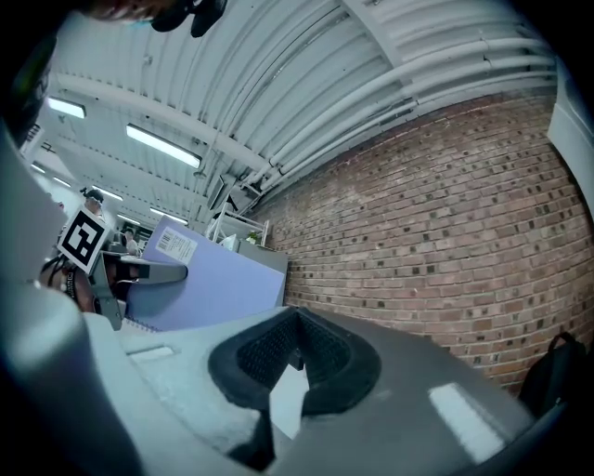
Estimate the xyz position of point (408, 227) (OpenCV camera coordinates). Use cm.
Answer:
(65.9, -6.0, 69.8)

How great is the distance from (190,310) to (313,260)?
1045mm

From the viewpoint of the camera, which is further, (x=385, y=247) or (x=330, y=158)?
(x=330, y=158)

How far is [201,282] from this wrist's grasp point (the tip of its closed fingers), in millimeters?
177

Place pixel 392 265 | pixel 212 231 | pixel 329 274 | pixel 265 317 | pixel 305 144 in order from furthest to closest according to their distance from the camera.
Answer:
pixel 212 231, pixel 305 144, pixel 329 274, pixel 392 265, pixel 265 317

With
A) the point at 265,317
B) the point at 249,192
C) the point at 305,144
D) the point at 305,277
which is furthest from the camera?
the point at 249,192

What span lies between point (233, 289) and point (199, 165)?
2.06m

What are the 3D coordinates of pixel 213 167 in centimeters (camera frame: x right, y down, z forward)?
(-145.5, -120.6, 207.4)

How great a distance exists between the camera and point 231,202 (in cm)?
209.8

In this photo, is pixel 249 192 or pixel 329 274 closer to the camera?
pixel 329 274

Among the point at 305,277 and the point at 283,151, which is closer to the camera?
the point at 305,277

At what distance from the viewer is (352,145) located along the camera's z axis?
121.2cm

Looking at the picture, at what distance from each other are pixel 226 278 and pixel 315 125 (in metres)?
1.35

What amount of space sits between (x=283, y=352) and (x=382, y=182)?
3.746 feet

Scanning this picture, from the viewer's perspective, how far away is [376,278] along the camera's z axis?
0.76 metres

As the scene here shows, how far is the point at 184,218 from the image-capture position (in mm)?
3836

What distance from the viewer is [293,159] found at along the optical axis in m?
1.42

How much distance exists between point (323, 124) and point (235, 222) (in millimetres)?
1386

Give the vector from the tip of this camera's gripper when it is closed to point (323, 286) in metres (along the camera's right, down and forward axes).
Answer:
(0.206, 0.320, 0.909)

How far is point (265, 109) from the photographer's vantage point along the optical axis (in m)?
1.20

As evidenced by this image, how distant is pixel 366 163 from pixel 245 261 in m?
1.26

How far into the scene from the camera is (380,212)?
2.824 feet

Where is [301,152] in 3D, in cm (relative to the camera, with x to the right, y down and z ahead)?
(4.5, -92.5, 138.2)

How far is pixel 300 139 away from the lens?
3.873 feet

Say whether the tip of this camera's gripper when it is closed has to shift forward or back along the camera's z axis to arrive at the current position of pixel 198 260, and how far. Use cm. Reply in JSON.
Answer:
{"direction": "forward", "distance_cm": 9.7}

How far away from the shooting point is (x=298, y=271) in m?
1.26

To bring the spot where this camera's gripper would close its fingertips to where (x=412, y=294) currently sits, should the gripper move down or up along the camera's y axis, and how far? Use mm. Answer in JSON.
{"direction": "down", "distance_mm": 245}
